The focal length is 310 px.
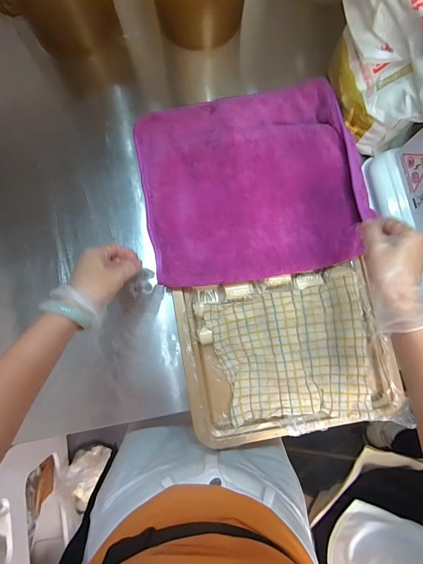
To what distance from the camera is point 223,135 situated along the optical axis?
531 mm

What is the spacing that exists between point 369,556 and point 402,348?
2.368ft

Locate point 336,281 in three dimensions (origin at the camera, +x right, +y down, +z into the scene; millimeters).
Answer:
(203, 0, 509)

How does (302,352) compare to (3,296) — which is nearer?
(302,352)

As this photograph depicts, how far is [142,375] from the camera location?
52.6 centimetres

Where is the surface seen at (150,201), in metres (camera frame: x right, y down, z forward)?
(-0.100, -0.132, 0.515)

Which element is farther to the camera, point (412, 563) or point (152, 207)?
point (412, 563)

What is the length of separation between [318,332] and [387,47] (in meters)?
0.445

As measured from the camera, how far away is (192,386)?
49.4 cm

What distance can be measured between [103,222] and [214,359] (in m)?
0.303

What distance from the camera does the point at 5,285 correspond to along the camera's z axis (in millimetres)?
1064

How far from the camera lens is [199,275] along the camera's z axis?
0.478 metres

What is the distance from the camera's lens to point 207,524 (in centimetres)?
35.4

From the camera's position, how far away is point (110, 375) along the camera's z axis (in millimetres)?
513

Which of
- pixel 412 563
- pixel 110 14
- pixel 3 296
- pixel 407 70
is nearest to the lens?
pixel 407 70

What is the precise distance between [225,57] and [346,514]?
117.2 cm

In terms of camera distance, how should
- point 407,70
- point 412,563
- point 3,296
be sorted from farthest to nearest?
point 3,296 > point 412,563 > point 407,70

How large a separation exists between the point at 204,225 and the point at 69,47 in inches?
17.69

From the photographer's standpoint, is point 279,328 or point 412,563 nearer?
point 279,328

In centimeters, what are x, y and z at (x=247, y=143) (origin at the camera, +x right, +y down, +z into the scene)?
(6.1, -23.4, 52.9)

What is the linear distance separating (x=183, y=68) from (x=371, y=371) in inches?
28.56

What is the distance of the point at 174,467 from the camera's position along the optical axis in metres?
0.453

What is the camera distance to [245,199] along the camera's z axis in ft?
1.676
